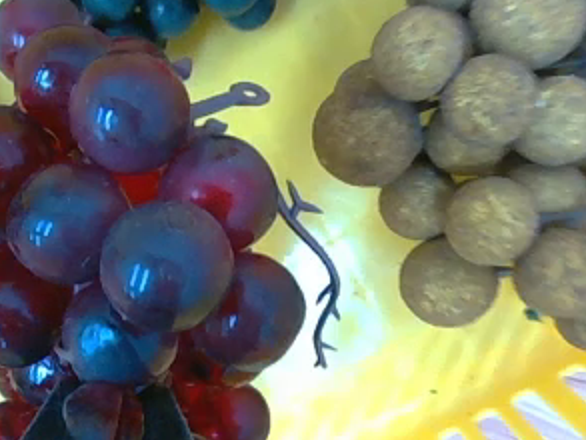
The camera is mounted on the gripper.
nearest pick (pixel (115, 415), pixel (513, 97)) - Pixel (115, 415)
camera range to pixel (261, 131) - 28.6 cm
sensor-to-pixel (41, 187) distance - 11.7 cm
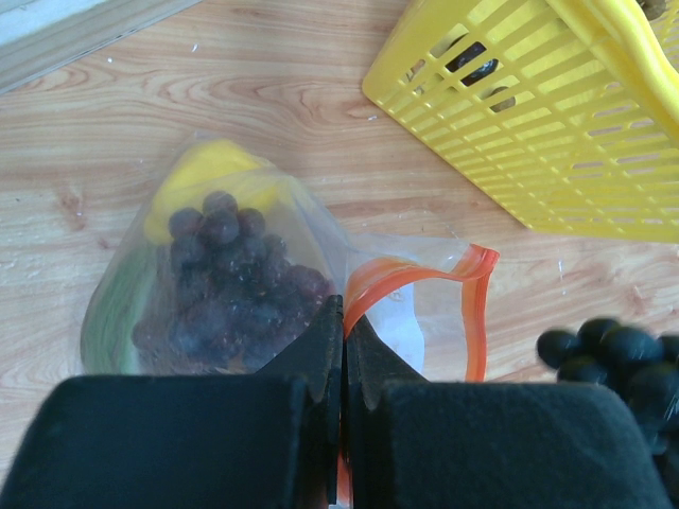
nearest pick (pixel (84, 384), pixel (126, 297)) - Pixel (84, 384)
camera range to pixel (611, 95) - 22.3 cm
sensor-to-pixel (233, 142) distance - 34.4 cm
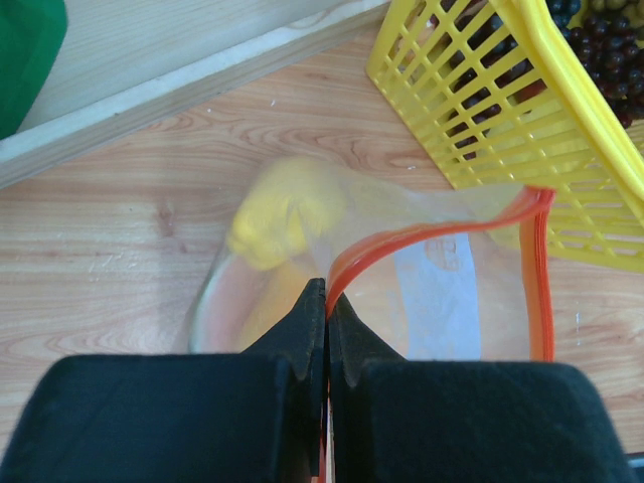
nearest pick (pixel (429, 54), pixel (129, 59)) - Pixel (429, 54)
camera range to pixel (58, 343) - 35.7 cm
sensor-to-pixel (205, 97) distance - 38.0 cm
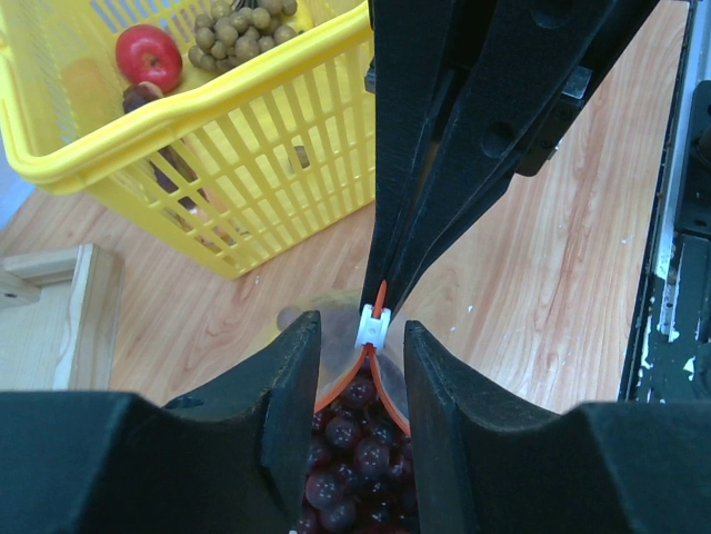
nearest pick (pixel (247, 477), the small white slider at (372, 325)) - Pixel (247, 477)
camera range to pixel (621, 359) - 37.2 cm
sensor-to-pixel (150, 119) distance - 23.2 cm
